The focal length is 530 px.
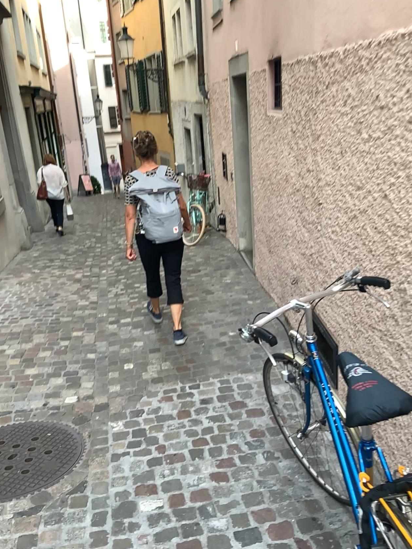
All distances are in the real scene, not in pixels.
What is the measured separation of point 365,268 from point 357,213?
0.83 ft

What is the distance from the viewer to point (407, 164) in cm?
181

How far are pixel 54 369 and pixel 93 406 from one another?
707mm

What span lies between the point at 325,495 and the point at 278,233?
2.23 metres

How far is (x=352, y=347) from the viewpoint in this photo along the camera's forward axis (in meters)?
2.64

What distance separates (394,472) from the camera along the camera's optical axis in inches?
54.2

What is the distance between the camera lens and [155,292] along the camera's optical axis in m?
4.21

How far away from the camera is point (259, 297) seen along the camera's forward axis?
495 centimetres

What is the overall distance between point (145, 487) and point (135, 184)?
7.00 feet

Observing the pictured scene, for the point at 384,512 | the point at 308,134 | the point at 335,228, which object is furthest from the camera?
the point at 308,134

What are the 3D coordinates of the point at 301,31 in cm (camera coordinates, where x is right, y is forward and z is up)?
(55, 302, 141)

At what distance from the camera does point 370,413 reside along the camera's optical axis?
114 centimetres

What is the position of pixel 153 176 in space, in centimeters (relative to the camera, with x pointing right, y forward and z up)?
(-38, 378, 70)

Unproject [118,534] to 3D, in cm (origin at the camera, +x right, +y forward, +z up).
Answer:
(-35, 210, -103)

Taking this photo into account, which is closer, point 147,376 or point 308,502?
point 308,502

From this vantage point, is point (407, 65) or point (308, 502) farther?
point (308, 502)

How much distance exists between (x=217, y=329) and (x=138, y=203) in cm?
124

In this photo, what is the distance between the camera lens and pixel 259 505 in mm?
2207

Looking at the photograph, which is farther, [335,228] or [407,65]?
[335,228]

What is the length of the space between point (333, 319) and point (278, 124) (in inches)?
63.0

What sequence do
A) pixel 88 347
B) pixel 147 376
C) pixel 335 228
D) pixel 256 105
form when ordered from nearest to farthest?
pixel 335 228 < pixel 147 376 < pixel 88 347 < pixel 256 105

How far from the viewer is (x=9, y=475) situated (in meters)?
2.53

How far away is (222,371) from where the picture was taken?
355 centimetres
